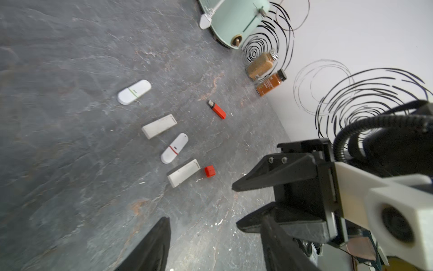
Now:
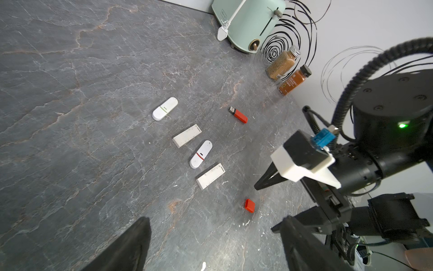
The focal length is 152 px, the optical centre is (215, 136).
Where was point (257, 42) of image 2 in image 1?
[240, 38]
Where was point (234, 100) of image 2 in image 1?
[213, 93]
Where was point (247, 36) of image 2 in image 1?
[230, 30]
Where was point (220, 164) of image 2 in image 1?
[195, 160]
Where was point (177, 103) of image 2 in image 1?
[150, 88]
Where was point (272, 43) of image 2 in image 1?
[253, 43]
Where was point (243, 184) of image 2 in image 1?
[218, 182]
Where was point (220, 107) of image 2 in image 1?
[199, 99]
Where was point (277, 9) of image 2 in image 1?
[261, 7]
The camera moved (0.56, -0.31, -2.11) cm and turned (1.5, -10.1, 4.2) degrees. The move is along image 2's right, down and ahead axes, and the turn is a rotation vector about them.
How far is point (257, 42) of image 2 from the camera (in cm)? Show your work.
In image 1: (240, 38)
Lens distortion: small, but non-square pixels can throw off triangulation
Depth: about 50.3 cm
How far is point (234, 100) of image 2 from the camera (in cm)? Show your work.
In image 1: (213, 93)
Lens distortion: small
Corrected for the turn = (213, 93) rotated by (-1.5, 10.1, -4.2) degrees = (237, 96)
Parallax in y = 96 - 100 = -4 px, too small to triangulate
Depth: about 39.8 cm
